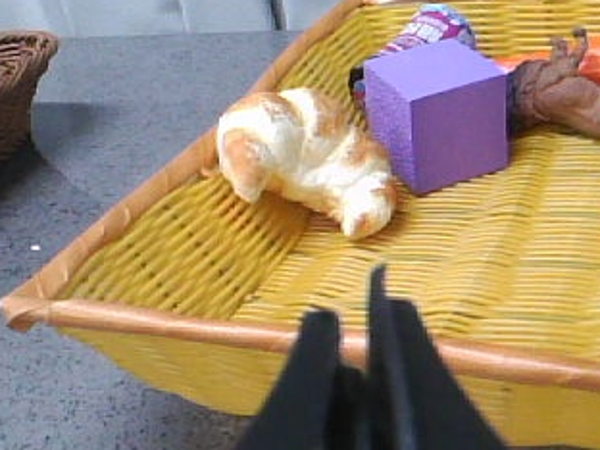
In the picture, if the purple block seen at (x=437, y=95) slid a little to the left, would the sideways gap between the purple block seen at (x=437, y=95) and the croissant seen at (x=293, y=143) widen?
No.
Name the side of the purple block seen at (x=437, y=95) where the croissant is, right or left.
Left.
